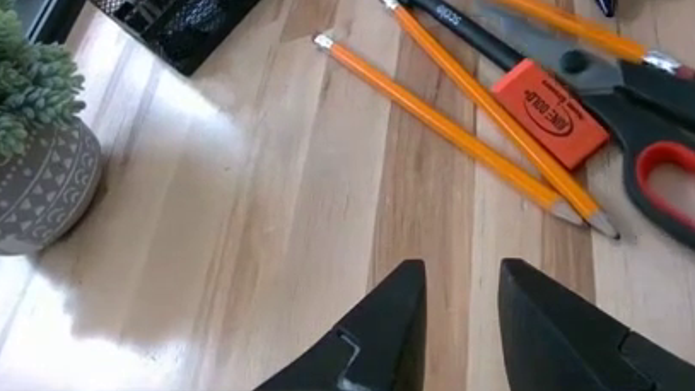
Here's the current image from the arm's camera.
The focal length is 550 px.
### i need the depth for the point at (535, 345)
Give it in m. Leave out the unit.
0.079

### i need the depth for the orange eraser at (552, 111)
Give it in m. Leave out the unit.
0.205

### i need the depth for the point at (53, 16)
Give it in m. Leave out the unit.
0.494

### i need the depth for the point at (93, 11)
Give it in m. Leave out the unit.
0.499

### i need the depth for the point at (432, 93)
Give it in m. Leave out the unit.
0.256

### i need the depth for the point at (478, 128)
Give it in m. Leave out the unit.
0.233

